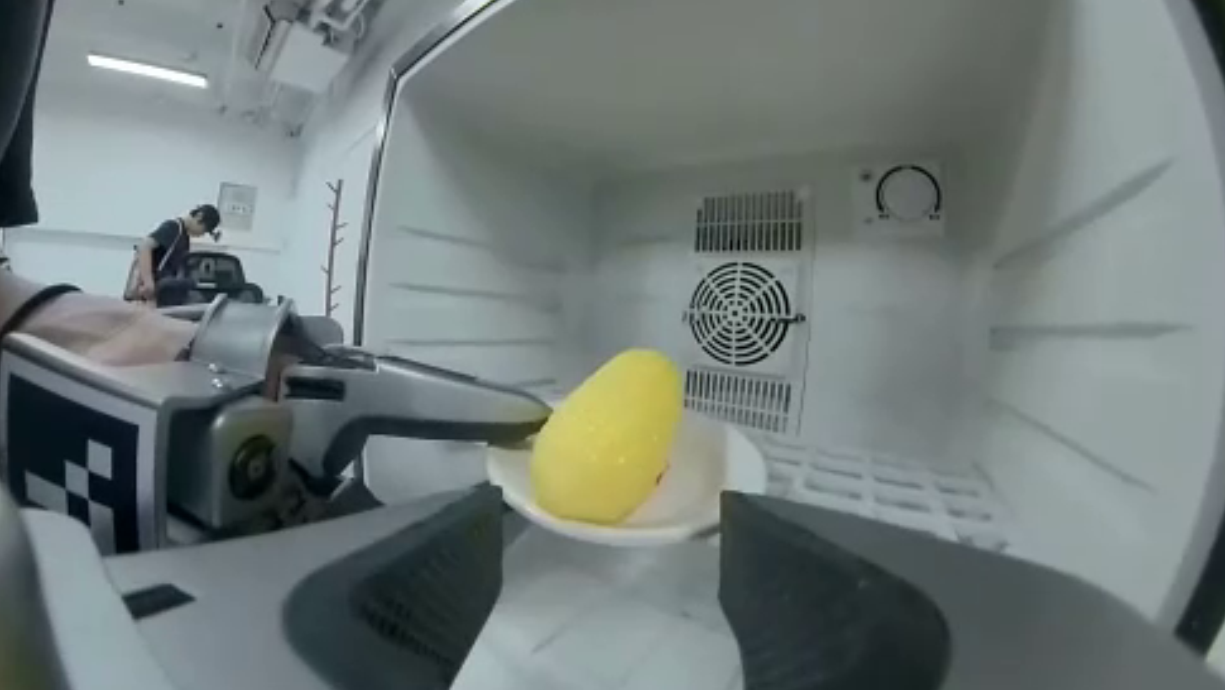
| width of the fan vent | 8.0 centimeters |
